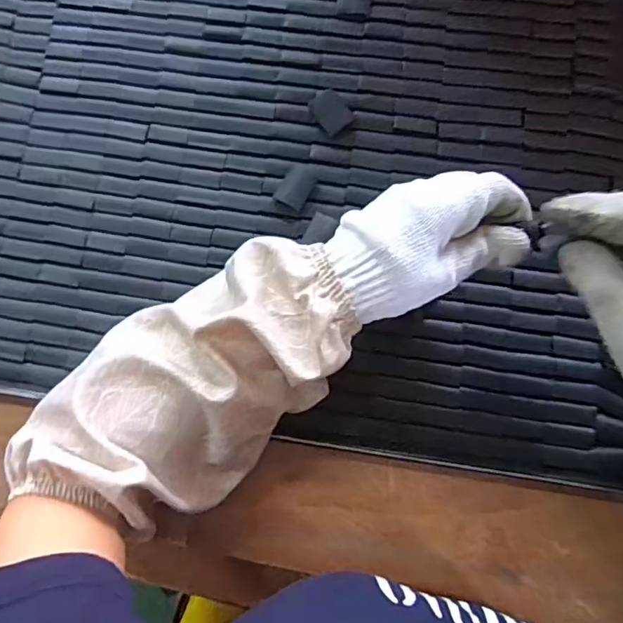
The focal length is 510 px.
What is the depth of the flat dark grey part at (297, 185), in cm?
38.3
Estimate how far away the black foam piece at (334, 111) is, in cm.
38.9
